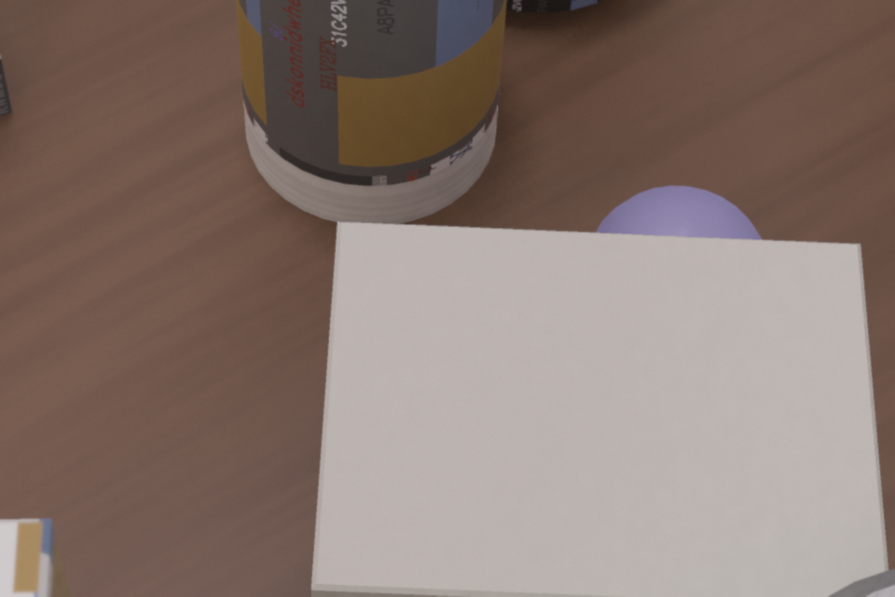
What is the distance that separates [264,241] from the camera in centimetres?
50.1

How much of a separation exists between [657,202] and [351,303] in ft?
0.277

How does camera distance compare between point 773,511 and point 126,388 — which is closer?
point 773,511

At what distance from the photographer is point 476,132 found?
49.6 centimetres

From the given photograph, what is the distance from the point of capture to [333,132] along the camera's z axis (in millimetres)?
478

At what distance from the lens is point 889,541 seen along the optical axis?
464 millimetres

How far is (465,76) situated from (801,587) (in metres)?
0.145

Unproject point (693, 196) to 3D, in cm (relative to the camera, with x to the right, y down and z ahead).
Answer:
(5.0, -2.1, 46.5)

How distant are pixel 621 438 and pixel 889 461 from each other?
0.335ft

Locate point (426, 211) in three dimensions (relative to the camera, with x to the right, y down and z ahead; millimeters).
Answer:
(-5, -19, 505)

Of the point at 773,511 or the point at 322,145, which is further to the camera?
the point at 322,145

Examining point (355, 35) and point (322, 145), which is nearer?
point (355, 35)

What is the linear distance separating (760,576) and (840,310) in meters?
0.057

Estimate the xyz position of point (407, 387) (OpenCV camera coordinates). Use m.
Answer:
(-0.007, 0.016, 0.399)

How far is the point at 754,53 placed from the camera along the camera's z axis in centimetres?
53.5

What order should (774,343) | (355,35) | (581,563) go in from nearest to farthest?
1. (581,563)
2. (774,343)
3. (355,35)

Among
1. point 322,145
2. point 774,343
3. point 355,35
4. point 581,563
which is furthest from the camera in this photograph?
point 322,145

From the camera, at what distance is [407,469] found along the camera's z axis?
390 mm

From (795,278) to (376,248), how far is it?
7.7 cm

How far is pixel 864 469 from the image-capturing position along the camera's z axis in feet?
1.287

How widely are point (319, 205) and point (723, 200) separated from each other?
0.091m

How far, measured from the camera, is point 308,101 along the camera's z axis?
1.548ft

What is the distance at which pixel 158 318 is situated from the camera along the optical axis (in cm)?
48.9
